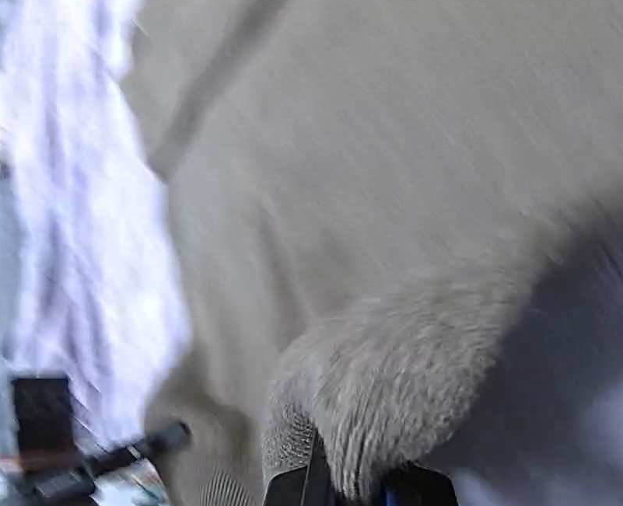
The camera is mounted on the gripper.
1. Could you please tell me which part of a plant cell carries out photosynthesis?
Photosynthesis takes place in the chloroplasts.
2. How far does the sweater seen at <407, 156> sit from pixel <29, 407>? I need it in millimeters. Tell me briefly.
Looks like 339 mm.
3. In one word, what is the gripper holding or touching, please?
Fabric
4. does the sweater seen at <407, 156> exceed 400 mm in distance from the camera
no
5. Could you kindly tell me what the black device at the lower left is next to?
The greyish-brown garment
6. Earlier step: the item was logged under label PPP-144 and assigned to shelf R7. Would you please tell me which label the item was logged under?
The item was logged under label PPP-144.
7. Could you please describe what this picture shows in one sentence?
A blurry close-up shows a greyish-brown garment with ribbed edging being held up by a black gripper, with pale fabric and a black device in the background on the left.
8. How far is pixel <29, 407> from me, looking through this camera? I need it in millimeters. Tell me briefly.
About 322 mm.
